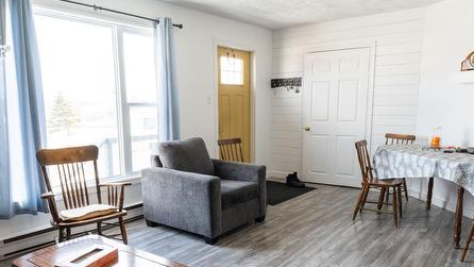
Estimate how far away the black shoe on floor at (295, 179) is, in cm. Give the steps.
Opposite edges: (285, 183), (305, 183)
True size ≈ 31.2 cm
Apparent size = 305 - 285 = 20 px
Focal length ≈ 360 px
Depth = focal length * true size / apparent size = 360 * 31.2 / 20 = 561.6 cm
